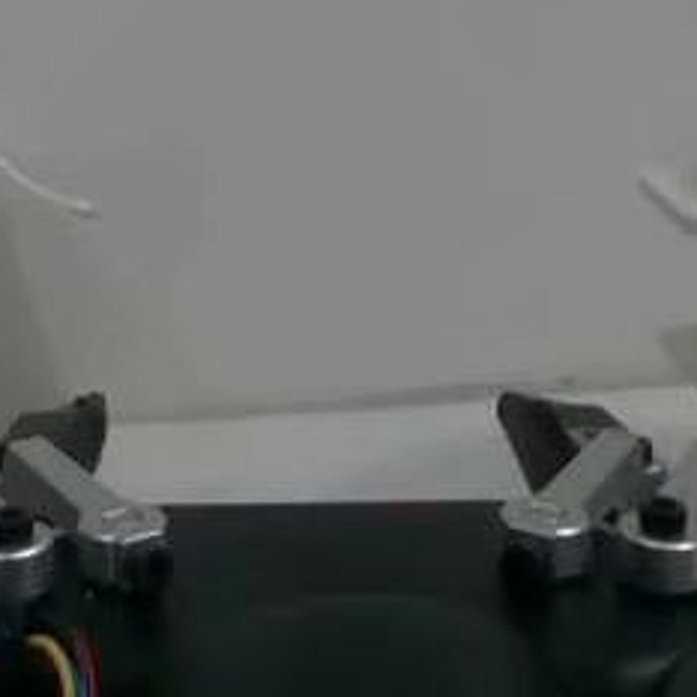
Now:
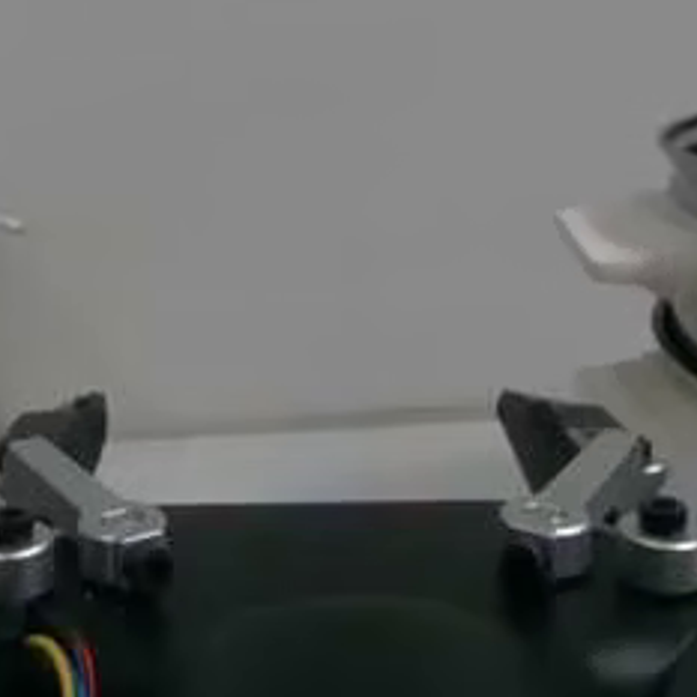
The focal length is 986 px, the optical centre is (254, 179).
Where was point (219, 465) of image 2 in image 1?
[286, 440]
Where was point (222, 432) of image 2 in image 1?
[287, 409]
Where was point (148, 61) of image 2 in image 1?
[209, 43]
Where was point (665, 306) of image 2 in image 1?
out of view
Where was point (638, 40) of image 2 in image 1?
out of view
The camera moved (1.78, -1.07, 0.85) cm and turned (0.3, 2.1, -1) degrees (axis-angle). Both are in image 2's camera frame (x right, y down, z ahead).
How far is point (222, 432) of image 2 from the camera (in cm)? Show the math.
Same point in image 1: (287, 409)
Lens distortion: small
With the camera's turn undone = (287, 409) rotated by (-0.3, -2.1, 1) degrees = (247, 415)
Disparity in x = 247 - 222 = 25 px
Pixels from centre = 247 - 254 = -7 px
Depth = (focal length · move right - pixels from centre · move ahead) / disparity = (986 · 1.78 - (-7) · 0.85) / 25 = (1755.08 - (-5.95)) / 25 = 1761.03 / 25 = 70.4 cm
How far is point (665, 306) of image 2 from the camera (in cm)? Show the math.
Same point in image 1: out of view, so can't triangulate
Depth ≈ 35.9 cm
